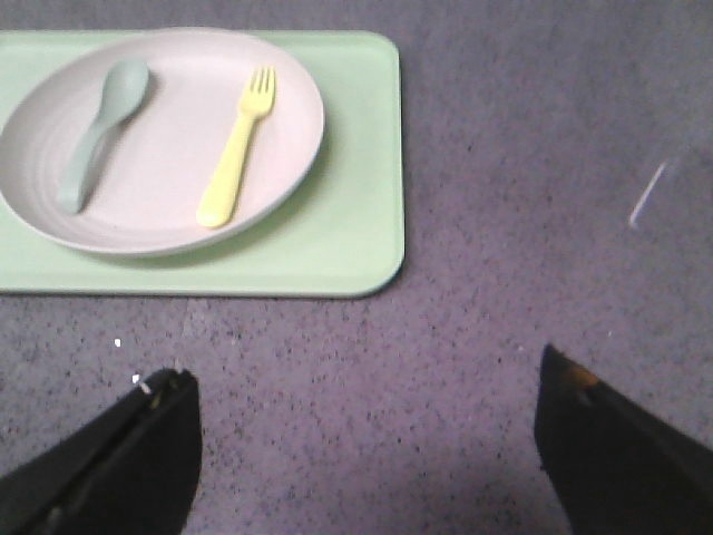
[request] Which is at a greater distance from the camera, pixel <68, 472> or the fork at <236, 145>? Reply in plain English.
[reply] It's the fork at <236, 145>.
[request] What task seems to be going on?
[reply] The robot seems to be setting or clearing a place setting on a tray.
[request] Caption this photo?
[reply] Toy-like cutlery on a pink plate
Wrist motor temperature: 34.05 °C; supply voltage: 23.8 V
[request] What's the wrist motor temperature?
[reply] The wrist motor temperature is 34.05 °C.
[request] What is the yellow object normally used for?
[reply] Picking up food to eat
